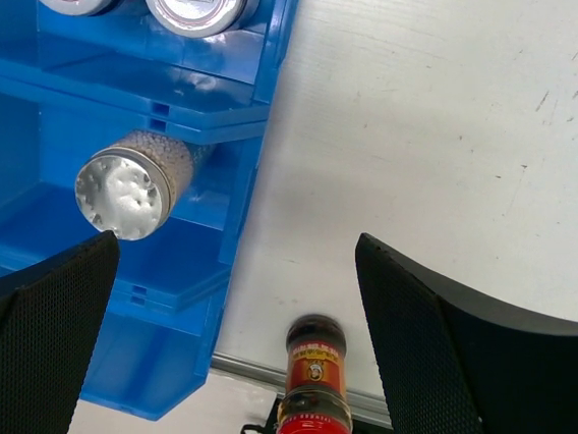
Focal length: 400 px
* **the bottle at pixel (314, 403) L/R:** right
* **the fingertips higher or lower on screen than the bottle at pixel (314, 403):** higher
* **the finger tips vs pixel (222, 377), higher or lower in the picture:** higher
